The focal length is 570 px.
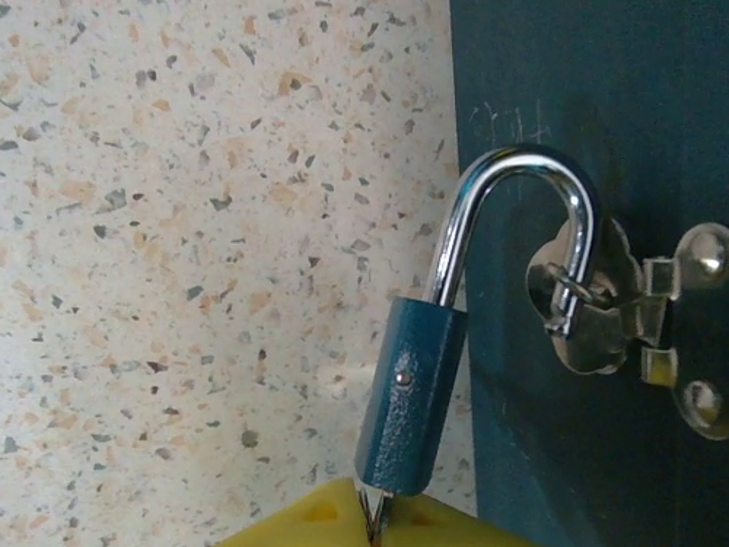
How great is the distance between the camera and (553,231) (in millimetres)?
91

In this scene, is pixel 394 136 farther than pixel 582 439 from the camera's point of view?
Yes

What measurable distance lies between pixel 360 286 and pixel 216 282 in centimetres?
2.8

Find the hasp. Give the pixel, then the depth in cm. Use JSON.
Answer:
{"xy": [645, 323], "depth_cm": 6.9}

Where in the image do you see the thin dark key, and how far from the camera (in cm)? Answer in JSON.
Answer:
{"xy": [372, 512], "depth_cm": 7.9}

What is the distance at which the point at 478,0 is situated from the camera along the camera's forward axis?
4.11 inches

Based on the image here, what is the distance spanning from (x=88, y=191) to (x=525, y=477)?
0.094 m

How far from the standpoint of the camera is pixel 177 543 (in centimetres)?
10.9

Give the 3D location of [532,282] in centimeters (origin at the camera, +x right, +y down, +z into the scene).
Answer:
(2.6, 0.1, 8.6)

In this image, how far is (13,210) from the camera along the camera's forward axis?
96 mm

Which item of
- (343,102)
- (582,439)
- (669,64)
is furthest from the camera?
(343,102)

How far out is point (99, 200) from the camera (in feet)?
0.326

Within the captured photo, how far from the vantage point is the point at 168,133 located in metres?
0.102

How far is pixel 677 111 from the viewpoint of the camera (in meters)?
0.063

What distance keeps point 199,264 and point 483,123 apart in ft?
0.193

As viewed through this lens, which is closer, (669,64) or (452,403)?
(669,64)

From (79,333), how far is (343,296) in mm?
48

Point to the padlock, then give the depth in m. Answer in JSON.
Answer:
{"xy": [408, 388], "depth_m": 0.077}

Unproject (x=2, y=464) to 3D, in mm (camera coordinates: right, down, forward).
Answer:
(-64, 34, 99)

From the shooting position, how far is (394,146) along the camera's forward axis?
0.373 ft
